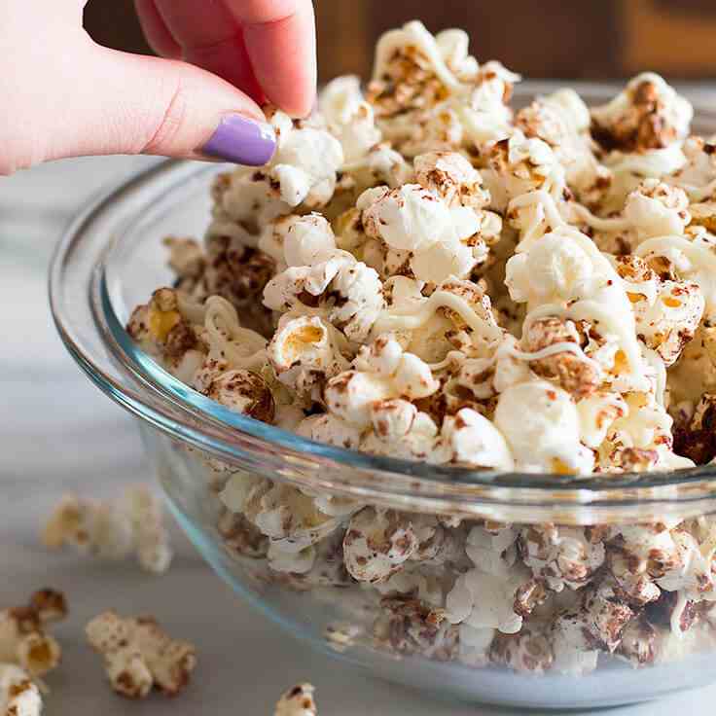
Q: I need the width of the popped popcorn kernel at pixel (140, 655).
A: The real-world width of the popped popcorn kernel at pixel (140, 655) is close to 2cm.
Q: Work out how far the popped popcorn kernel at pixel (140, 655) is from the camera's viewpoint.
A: Relative to the camera, the popped popcorn kernel at pixel (140, 655) sits at a depth of 50cm.
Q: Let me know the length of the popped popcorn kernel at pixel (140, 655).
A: Lengthwise, the popped popcorn kernel at pixel (140, 655) comes in at around 3cm.
